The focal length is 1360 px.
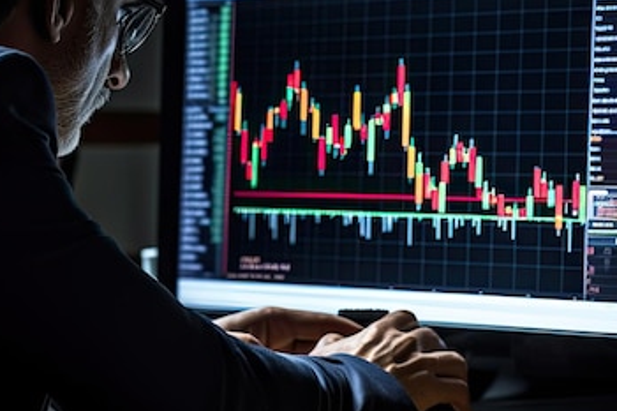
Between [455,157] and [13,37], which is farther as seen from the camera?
[455,157]

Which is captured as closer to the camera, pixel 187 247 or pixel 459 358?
pixel 459 358

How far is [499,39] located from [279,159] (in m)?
0.28

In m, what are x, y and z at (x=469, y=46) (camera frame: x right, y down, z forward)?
(0.17, -0.16, 1.41)

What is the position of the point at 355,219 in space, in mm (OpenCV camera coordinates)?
(50, 15, 1462)

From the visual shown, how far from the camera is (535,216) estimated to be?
4.49ft

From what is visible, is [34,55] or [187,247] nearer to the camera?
[34,55]

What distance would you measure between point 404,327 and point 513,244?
0.48 ft

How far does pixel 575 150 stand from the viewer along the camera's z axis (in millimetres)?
1346

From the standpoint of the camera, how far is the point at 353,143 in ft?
4.80

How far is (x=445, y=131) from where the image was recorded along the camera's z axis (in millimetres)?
1419

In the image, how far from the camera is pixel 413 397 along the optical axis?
48.9 inches

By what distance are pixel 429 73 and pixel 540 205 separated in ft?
0.61

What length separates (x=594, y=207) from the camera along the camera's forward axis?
1.33 m

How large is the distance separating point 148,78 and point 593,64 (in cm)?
94

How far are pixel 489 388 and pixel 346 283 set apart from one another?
191mm

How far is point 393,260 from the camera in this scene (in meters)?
1.44

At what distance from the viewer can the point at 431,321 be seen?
1424 mm

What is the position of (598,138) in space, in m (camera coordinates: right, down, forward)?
(0.28, -0.07, 1.33)

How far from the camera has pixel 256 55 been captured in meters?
1.51

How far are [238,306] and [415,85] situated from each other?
316 millimetres
